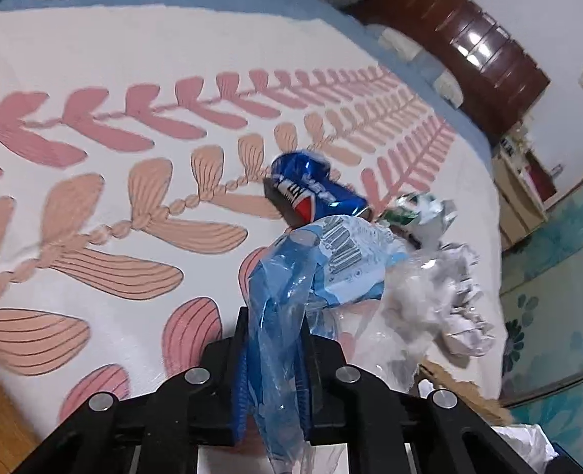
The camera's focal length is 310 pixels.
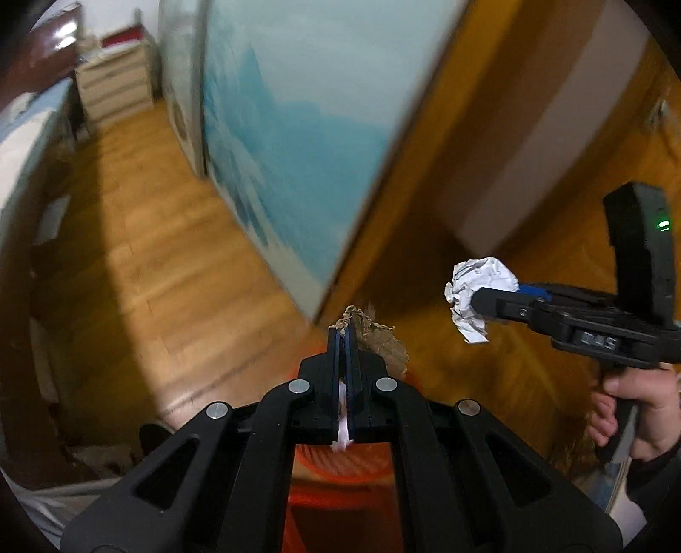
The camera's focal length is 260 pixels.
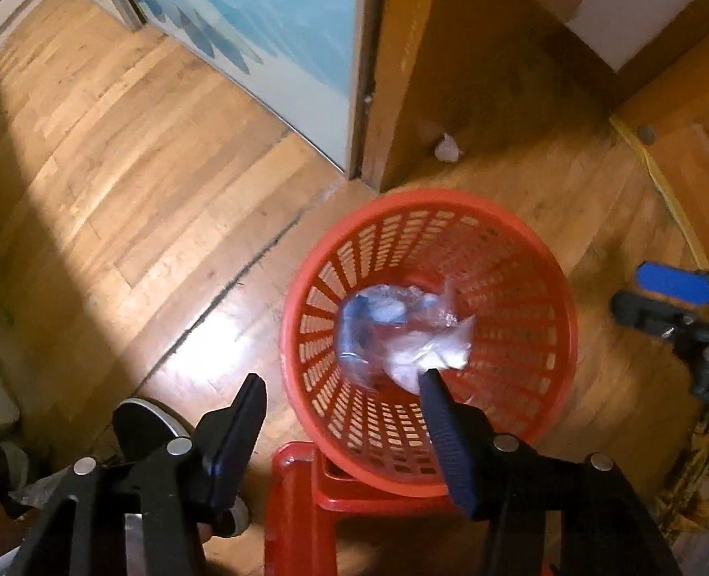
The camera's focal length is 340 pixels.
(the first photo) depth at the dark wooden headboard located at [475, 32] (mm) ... 1250
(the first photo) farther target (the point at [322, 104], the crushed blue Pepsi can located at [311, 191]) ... point at [322, 104]
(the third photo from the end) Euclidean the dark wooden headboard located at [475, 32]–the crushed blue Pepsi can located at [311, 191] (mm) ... 1797
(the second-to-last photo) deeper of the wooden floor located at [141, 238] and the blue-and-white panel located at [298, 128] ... wooden floor
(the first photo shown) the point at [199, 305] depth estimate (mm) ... 167
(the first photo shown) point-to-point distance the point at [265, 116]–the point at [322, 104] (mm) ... 155
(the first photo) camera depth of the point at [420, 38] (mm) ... 1372
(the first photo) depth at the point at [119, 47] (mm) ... 304
